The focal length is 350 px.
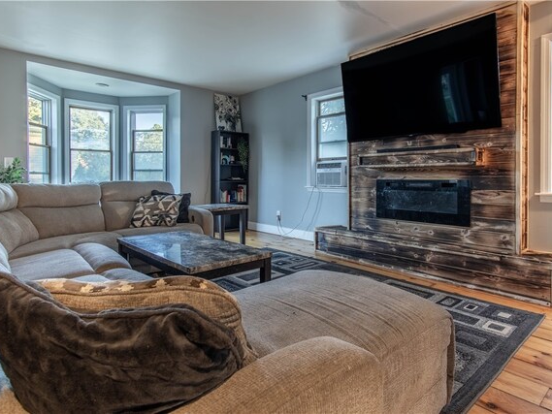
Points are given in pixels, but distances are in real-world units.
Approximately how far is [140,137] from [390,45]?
444 cm

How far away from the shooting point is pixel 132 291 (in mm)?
715

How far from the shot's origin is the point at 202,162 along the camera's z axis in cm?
616

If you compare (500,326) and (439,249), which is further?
(439,249)

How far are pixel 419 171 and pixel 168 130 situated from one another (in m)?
4.34

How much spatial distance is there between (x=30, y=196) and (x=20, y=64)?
2286 millimetres

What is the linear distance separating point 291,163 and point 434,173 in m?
2.46

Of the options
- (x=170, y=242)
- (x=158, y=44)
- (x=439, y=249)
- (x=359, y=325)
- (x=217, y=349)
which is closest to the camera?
(x=217, y=349)

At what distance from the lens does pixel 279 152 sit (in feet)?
19.0

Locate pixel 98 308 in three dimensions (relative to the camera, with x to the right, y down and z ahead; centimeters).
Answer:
(-35, 20, 69)

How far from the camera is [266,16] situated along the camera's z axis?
3395 mm

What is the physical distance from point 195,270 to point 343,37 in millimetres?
3148

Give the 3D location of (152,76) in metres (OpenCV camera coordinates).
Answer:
(-1.87, -1.99, 5.38)

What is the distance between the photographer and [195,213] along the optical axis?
13.0ft

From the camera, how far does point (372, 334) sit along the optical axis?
3.69 ft

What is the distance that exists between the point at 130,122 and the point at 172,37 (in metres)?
2.78

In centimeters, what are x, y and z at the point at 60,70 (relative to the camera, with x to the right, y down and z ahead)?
(-288, -183, 477)

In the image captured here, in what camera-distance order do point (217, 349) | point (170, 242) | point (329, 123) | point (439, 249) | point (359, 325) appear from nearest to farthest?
point (217, 349) < point (359, 325) < point (170, 242) < point (439, 249) < point (329, 123)

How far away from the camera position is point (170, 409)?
63 centimetres

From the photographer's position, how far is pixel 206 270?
2.02 m

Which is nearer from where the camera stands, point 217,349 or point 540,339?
point 217,349

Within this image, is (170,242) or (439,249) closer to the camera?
(170,242)

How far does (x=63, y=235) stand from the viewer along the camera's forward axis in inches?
126
